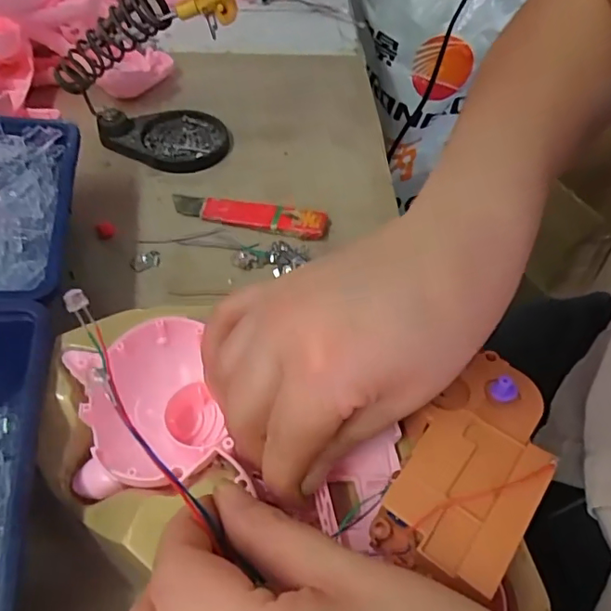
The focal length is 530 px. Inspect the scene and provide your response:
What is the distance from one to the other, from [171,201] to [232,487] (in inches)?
9.56

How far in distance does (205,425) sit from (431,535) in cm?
10.8

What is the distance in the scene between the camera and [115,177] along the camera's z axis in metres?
0.374

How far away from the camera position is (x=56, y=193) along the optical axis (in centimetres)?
27.9

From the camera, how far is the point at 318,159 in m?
0.402

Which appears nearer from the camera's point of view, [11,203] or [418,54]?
[11,203]

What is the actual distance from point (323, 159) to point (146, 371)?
23.7 cm

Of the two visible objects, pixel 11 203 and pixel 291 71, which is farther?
pixel 291 71

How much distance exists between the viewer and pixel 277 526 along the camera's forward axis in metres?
0.157

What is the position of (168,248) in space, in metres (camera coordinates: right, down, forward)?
(-0.088, -0.037, 0.336)

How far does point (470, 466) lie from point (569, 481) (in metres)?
0.118

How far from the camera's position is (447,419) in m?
0.203

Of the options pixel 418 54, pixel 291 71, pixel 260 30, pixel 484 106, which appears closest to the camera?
pixel 484 106

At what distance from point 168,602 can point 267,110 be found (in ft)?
1.272

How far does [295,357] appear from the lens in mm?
168

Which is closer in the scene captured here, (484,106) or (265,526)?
(265,526)

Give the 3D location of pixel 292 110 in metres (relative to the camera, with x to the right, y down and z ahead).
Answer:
(-0.011, -0.163, 0.440)

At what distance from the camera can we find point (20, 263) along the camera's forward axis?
0.888ft

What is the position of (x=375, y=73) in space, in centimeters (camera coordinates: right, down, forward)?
(10.2, -33.7, 76.9)

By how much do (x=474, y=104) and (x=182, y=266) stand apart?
189mm

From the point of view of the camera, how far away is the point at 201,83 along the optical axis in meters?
0.446

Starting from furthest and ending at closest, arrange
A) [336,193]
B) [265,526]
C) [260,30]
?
[260,30] > [336,193] > [265,526]

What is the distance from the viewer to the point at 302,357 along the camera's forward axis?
0.167 m
